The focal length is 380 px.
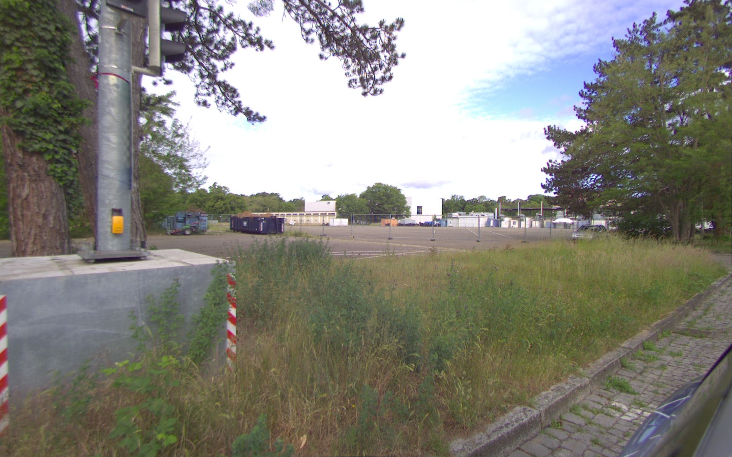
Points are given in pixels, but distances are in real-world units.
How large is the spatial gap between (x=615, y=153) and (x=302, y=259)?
1092 inches

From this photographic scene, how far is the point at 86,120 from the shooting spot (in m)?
6.16

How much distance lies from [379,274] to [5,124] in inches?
233

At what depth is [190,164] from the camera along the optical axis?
1108 inches

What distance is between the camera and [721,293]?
358 inches

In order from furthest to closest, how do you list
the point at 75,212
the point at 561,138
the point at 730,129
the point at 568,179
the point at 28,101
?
the point at 561,138 > the point at 568,179 > the point at 730,129 > the point at 75,212 > the point at 28,101

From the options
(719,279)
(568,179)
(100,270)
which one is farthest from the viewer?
(568,179)

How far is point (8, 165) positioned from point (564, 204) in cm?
3547

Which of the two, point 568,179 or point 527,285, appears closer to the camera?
point 527,285

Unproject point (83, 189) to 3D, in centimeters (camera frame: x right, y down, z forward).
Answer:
(-405, -48, 552)

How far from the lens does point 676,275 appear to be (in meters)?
8.85

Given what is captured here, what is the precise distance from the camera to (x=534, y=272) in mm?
8461

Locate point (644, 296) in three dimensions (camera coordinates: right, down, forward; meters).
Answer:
(5.10, 1.25, 6.81)

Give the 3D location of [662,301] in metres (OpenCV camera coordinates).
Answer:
(5.23, 1.30, 6.57)

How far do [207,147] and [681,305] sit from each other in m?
28.4

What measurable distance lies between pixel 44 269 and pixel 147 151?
28123 mm

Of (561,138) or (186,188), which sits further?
(561,138)

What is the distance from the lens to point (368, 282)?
7049mm

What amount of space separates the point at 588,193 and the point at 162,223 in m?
35.9

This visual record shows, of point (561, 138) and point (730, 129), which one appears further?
point (561, 138)

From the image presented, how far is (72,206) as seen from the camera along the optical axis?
5417 mm

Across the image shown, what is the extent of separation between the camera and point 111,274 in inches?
95.4

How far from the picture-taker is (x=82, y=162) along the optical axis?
6.16 metres
